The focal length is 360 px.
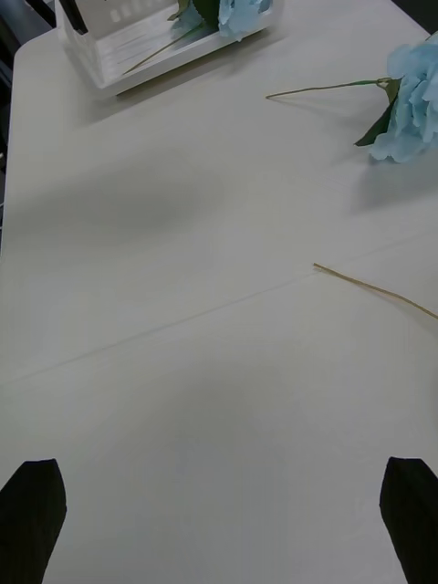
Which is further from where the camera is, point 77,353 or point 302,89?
point 302,89

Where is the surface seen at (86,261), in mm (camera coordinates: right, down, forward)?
(-179, -44, 500)

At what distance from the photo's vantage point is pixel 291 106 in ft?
1.735

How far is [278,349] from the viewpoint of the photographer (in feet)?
1.225

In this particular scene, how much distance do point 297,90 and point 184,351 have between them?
1.409ft

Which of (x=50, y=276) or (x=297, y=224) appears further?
(x=50, y=276)

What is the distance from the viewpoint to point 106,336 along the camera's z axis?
436mm

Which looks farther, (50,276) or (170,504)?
(50,276)

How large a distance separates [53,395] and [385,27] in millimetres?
714

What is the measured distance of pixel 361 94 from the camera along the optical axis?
1.649 ft

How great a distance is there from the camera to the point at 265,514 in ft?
1.022

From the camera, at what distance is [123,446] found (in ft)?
1.215

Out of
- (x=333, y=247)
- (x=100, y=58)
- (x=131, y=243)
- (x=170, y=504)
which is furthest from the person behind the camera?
(x=100, y=58)

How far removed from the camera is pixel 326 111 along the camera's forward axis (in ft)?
1.658

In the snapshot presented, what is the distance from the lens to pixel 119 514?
13.47 inches

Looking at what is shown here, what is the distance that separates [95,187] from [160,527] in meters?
0.471

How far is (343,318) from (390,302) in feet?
0.162

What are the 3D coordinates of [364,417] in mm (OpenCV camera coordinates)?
(137, 113, 324)

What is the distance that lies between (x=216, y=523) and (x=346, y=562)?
0.109 meters

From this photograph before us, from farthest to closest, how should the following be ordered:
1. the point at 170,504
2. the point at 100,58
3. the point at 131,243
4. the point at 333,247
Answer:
1. the point at 100,58
2. the point at 131,243
3. the point at 333,247
4. the point at 170,504

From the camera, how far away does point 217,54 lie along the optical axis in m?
0.640

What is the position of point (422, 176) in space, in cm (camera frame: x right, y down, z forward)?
(24.6, -13.8, 41.9)

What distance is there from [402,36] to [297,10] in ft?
0.679
